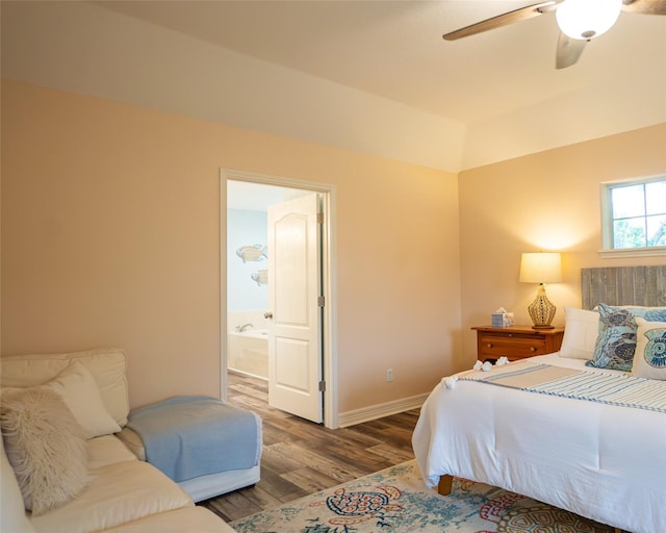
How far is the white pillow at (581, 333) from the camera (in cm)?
357.2
